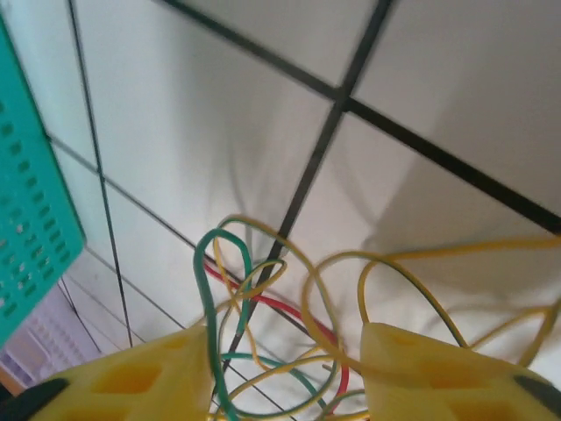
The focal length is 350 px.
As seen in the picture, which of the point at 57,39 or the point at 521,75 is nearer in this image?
the point at 521,75

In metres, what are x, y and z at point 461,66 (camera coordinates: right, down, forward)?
(0.034, -0.028, 0.065)

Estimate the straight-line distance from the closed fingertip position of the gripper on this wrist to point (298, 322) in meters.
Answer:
0.056

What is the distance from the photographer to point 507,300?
87mm

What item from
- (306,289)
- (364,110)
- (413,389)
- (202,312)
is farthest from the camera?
(202,312)

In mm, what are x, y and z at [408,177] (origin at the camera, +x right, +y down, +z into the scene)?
(31, -9, 83)

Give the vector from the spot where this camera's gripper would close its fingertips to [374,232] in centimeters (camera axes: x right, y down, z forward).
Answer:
(2.5, -2.9, 0.5)

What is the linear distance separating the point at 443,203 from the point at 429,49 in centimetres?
3.5

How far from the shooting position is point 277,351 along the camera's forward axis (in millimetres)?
175

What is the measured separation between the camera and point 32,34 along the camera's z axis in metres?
0.138

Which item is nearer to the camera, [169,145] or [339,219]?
[339,219]

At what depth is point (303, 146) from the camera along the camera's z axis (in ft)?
0.312

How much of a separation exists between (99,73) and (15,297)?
0.145 metres

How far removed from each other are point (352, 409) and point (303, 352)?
0.129 ft

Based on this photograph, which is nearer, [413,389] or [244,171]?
[413,389]

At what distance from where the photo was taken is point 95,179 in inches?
7.15

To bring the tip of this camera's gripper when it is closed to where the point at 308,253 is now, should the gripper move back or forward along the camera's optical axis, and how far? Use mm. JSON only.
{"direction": "forward", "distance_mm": 27}

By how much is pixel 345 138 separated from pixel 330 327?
8.2 centimetres

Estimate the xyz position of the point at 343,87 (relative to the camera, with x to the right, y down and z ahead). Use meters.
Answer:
(0.015, -0.029, 0.080)

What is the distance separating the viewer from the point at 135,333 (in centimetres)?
31.8

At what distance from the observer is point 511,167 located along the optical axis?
0.228ft

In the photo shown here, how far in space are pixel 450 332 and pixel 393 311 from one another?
1.7 cm

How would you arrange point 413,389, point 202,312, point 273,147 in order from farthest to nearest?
point 202,312
point 273,147
point 413,389

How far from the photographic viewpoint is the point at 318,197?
0.103m

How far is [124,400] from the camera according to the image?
58mm

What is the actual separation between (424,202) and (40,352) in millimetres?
459

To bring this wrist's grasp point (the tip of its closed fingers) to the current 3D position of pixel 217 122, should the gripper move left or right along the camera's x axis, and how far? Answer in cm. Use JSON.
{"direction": "left", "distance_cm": 2.2}
